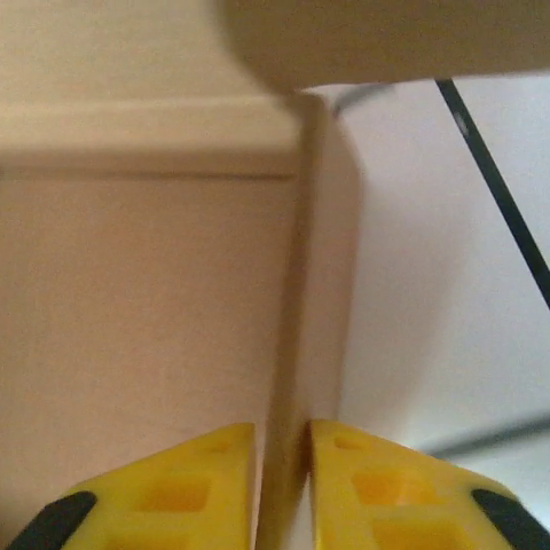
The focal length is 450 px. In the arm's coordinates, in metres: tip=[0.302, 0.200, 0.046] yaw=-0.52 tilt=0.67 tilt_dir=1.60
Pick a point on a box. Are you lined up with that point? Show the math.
Box: at (131, 205)
Where the gripper would land, going straight down: (280, 446)
Offset right in the picture ≈ -0.067 m
Offset up in the picture ≈ 0.067 m
Picture right, in the arm's axes = (cos(yaw), sin(yaw)) = (cos(-0.52), sin(-0.52)) = (0.868, -0.497)
Picture up, in the arm's axes = (-sin(yaw), cos(yaw)) = (0.497, 0.868)
Move = offset right * picture right + offset up * picture up = -0.067 * (0.868, -0.497) + 0.067 * (0.497, 0.868) = (-0.025, 0.091) m
Goal = tip + move = (0.302, 0.200) + (-0.025, 0.091) = (0.277, 0.291) m
Distance to move = sqrt((-0.025)^2 + 0.091^2) = 0.094 m
Lined up (within 0.02 m)? 0.094 >= 0.02, so no
